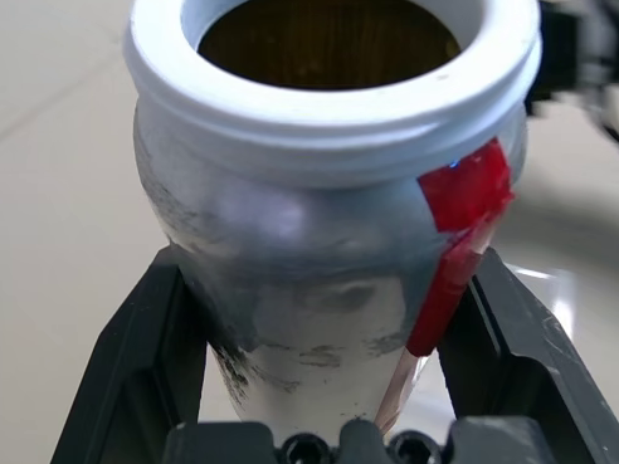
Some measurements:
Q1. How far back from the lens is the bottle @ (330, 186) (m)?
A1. approx. 0.058m

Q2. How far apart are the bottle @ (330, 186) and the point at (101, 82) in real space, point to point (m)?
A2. approx. 0.458m

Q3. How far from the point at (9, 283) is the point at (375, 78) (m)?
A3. approx. 0.273m

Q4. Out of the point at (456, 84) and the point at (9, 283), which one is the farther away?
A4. the point at (9, 283)

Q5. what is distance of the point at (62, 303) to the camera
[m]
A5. approx. 0.271m

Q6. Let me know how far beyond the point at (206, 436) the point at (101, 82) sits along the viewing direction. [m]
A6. approx. 0.387m

